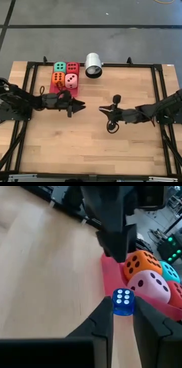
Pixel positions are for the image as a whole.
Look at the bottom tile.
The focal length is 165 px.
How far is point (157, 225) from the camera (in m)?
4.763
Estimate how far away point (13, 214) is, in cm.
36.0
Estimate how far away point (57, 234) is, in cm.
41.0
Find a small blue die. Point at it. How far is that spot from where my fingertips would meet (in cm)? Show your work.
Where the fingertips would meet: pixel (124, 303), depth ≈ 10.9 cm
Small blue die: pixel (123, 302), depth ≈ 10.1 cm
Forward = object depth − fingertip depth = 10.1 − 10.9 = -0.8 cm
Right of the fingertips ≈ -0.1 cm
Down from the fingertips ≈ -0.2 cm
Total distance = √(forward² + right² + down²) = √((-0.8)² + (-0.1)² + (-0.2)²) = 0.8 cm
